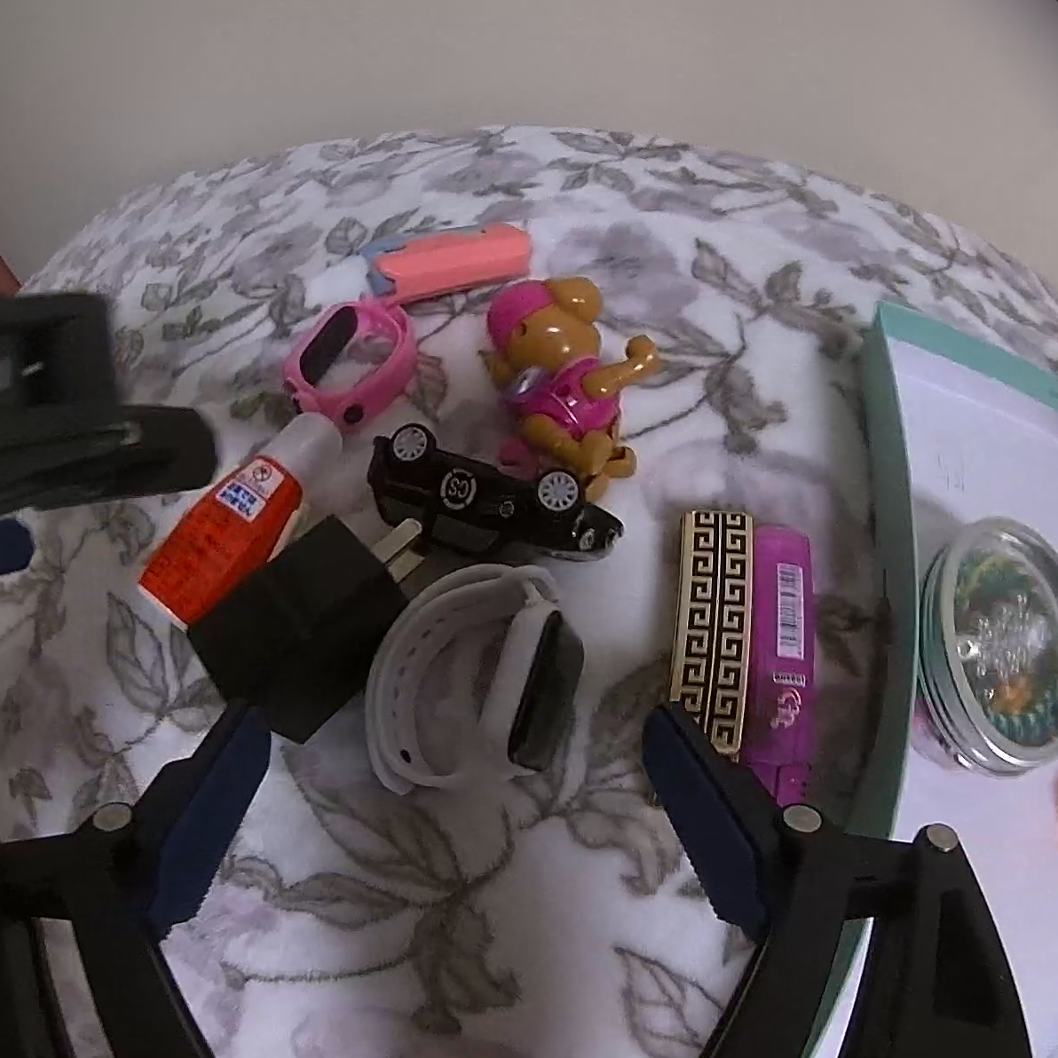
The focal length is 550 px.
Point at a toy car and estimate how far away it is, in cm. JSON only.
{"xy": [487, 499], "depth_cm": 14.1}
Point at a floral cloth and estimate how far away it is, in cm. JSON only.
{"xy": [443, 863], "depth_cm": 12.7}
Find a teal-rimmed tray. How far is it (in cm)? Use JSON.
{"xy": [887, 552], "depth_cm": 12.2}
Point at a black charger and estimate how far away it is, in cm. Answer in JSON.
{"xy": [301, 632], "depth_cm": 12.4}
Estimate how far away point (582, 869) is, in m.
0.119
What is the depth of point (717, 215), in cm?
22.1
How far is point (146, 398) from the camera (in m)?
0.250
